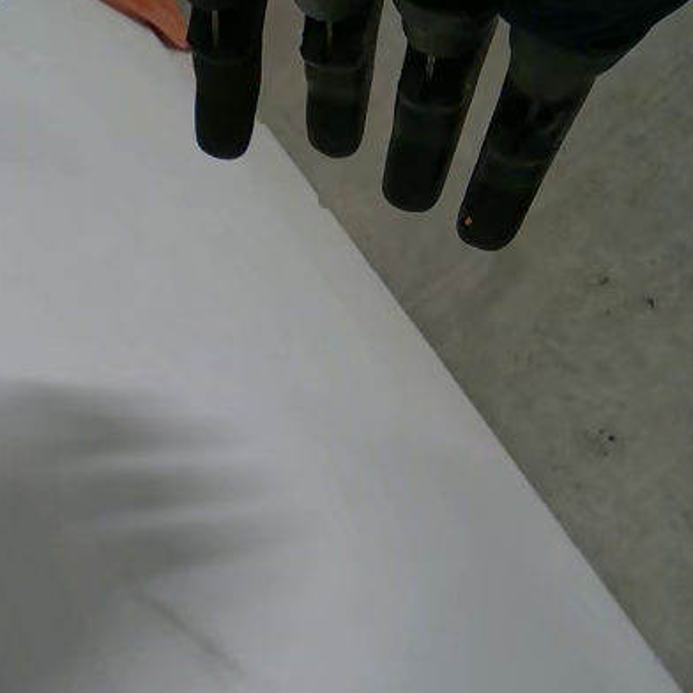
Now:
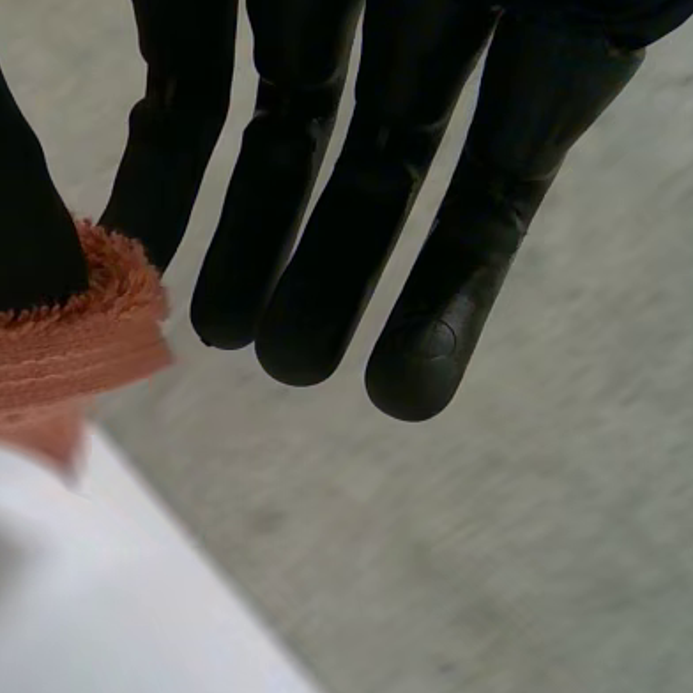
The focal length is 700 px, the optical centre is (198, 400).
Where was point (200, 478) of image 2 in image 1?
[529, 388]
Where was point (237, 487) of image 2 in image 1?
[573, 402]
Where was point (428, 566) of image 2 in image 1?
out of view
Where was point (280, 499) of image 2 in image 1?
[626, 420]
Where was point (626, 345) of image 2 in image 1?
out of view
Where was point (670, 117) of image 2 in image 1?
out of view
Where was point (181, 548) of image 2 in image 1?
[500, 457]
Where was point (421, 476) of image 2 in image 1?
out of view
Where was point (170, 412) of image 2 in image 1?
[503, 316]
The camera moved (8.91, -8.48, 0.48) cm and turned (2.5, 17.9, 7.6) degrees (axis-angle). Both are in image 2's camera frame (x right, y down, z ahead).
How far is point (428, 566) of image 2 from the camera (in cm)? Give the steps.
In image 1: out of view, so can't triangulate
Depth by eye ≈ 61.6 cm
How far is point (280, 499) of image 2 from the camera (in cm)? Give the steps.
In image 1: (626, 420)
Lens distortion: small
Corrected for the turn = (626, 420) rotated by (-2.5, -17.9, -7.6) degrees = (368, 410)
Shift in y = 410 - 499 = -89 px
Pixels from centre = 410 - 400 = 10 px
Depth = (focal length · move down - pixels from centre · move ahead) / shift = (700 · (-8.48) - 10 · 0.48) / (-89) = (-5936 - 4.8) / (-89) = -5940.8 / (-89) = 66.8 cm
